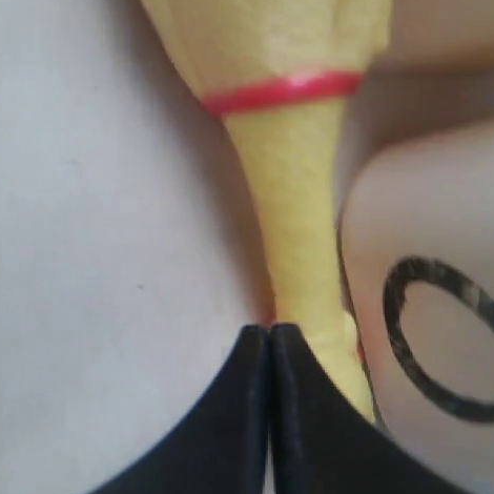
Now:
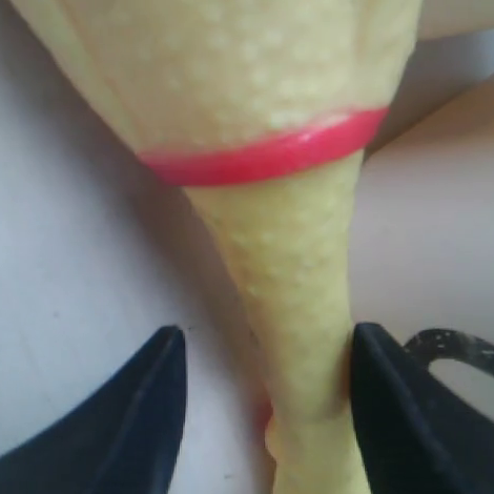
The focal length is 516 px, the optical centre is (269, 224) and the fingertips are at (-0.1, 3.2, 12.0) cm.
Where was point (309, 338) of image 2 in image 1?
[296, 231]
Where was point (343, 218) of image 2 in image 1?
[325, 145]
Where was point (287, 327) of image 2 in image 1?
[281, 220]
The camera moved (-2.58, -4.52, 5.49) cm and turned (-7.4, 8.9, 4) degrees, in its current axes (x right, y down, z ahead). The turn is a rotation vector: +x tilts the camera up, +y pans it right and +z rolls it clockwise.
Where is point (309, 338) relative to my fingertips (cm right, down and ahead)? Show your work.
In image 1: (296, 231)
Lens distortion: small
Corrected for the turn = (296, 231) rotated by (7.4, -8.9, -4) degrees = (214, 165)
Parallax in y = 165 - 338 = -173 px
Pixels from centre = 165 - 224 = -59 px
Depth = (focal length * move down - pixels from centre * move ahead) / parallax = (516 * (-4.52) - (-59) * 5.49) / (-173) = (-2332.32 - (-323.91)) / (-173) = -2008.41 / (-173) = 11.6 cm
Right of the camera = (x - centre x) * depth / focal length = (309 - 269) * 11.6 / 516 = 0.9 cm
Down from the camera = (y - centre y) * depth / focal length = (338 - 224) * 11.6 / 516 = 2.6 cm
Offset = (right, down, depth) - fingertips = (0.9, 2.6, 11.6) - (-0.1, 3.2, 12.0) = (1.0, -0.6, -0.4) cm
Between the fingers? yes
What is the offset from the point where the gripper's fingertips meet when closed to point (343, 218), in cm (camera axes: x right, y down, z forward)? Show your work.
In image 1: (325, 145)
Lens distortion: small
Corrected for the turn = (325, 145) rotated by (7.4, -8.9, -4) degrees = (237, 74)
Parallax in y = 74 - 218 = -144 px
Pixels from centre = 74 - 224 = -150 px
Depth = (focal length * move down - pixels from centre * move ahead) / parallax = (516 * (-4.52) - (-150) * 5.49) / (-144) = (-2332.32 - (-823.5)) / (-144) = -1508.82 / (-144) = 10.5 cm
Right of the camera = (x - centre x) * depth / focal length = (343 - 269) * 10.5 / 516 = 1.5 cm
Down from the camera = (y - centre y) * depth / focal length = (218 - 224) * 10.5 / 516 = -0.1 cm
Offset = (right, down, depth) - fingertips = (1.5, -0.1, 10.5) - (-0.1, 3.2, 12.0) = (1.6, -3.3, -1.5) cm
Between the fingers? no
